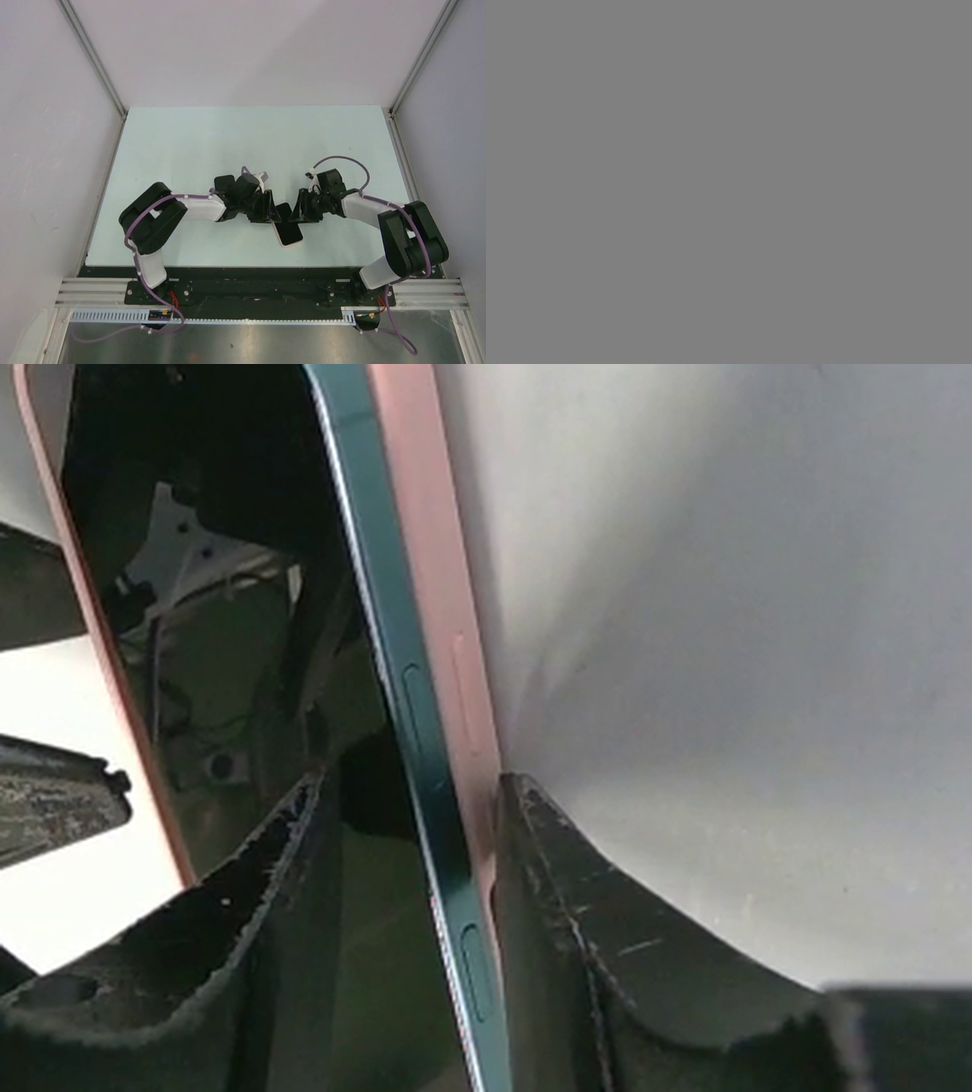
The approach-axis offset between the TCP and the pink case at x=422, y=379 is 0.026 meters.
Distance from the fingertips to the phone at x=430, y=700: 0.021 meters.
